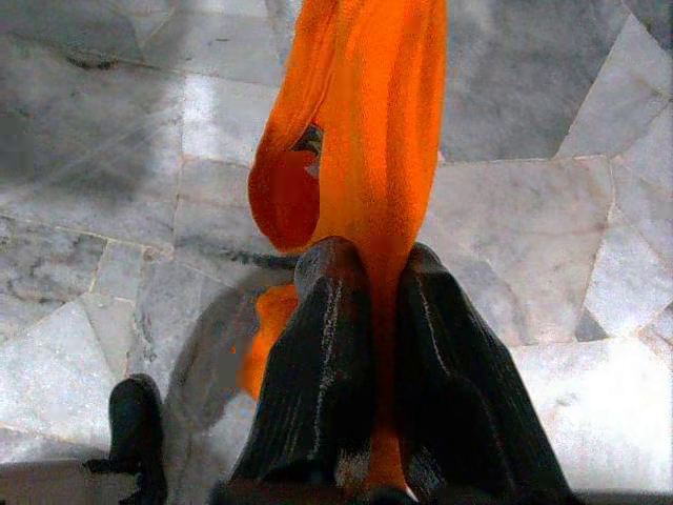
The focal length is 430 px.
Query: depth of the spot at pixel (99,179)
Measure in millimeters. Tell me briefly.
Result: It's about 686 mm away.
Query: Find the depth of the spot at pixel (64,53). Measure in millimeters. Tell me briefly.
Result: Close to 719 mm.
Query: Camera distance of the spot at pixel (179,284)? Measure in millimeters. Tell me briefly.
Result: Depth: 665 mm.
Query: The spot at pixel (128,257) and the spot at pixel (64,53): distance? Measure in millimeters. Tell me briefly.
Result: Around 377 mm, point to point.
Query: Quick one: depth of the spot at pixel (632,282)? Measure in millimeters. Tell me briefly.
Result: Looks like 733 mm.
Query: What's the camera depth reading for the spot at pixel (647,83)? Measure in millimeters. Tell me briefly.
Result: Approximately 759 mm.
